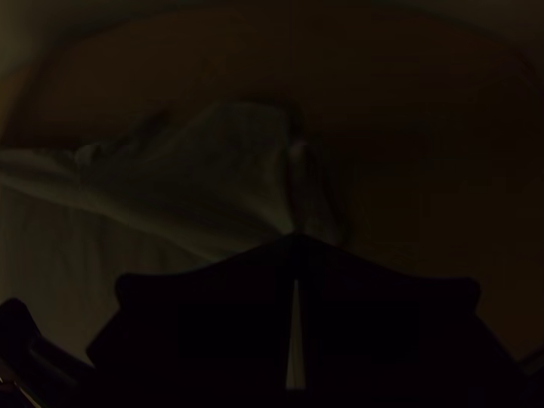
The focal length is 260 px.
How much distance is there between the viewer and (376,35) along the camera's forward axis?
0.695 ft

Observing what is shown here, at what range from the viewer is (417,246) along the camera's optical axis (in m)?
0.189

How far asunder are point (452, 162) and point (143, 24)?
39.8 cm

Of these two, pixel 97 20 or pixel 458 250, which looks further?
pixel 97 20

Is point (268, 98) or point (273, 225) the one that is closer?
point (273, 225)

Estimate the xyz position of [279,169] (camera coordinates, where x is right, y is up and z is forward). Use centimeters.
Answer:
(0.5, 2.3, 17.2)

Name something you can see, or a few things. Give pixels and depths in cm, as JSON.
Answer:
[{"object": "cloth", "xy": [186, 182], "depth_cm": 18.1}]

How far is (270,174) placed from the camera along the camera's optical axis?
173mm

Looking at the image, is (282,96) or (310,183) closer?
(310,183)

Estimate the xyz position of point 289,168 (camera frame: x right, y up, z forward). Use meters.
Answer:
(0.011, 0.023, 0.172)

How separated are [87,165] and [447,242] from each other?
0.329 m

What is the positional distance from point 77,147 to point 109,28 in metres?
0.192

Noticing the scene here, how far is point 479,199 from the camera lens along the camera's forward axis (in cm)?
18.4

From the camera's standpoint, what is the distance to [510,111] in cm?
18.5

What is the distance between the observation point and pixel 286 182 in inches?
6.73

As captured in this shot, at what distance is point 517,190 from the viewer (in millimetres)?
178

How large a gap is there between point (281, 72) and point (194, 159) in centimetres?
11.5

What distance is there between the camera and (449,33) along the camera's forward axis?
0.662ft
